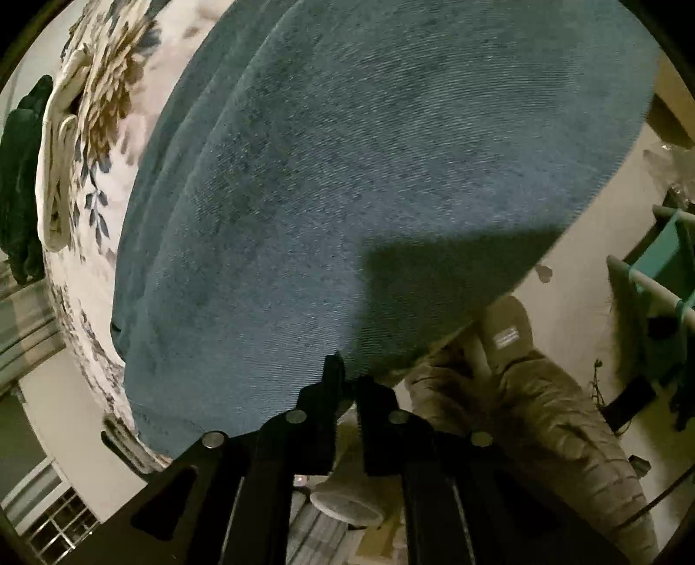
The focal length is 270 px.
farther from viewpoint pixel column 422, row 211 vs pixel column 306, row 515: pixel column 306, row 515
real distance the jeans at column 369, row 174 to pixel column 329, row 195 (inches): 0.6
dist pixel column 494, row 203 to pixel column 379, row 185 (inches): 1.5
